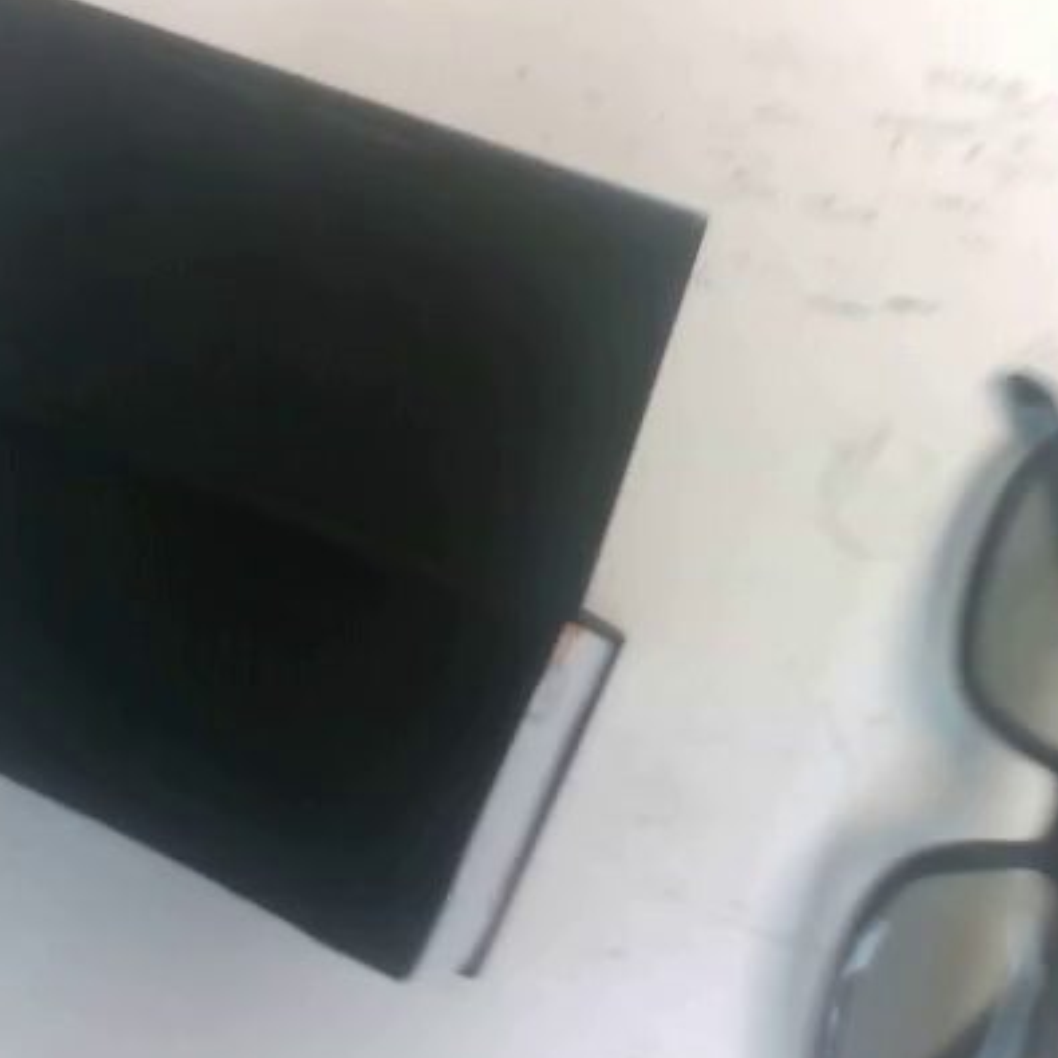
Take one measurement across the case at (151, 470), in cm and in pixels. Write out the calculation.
True span ~ 13.0 cm
Edges: (43, 794), (285, 75)
Apparent span = sqrt((285 - 43)**2 + (794 - 75)**2) = 759 px
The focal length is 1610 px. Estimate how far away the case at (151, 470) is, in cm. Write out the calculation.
Distance from the camera = focal length * true span / apparent span = 1610 * 13.0 / 759 = 27.6 cm
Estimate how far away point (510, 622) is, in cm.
26.5
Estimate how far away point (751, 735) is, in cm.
29.7
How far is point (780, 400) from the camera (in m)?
0.307
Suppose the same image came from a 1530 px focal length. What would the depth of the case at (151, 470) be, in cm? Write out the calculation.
Distance from the camera = focal length * true span / apparent span = 1530 * 13.0 / 759 = 26.2 cm
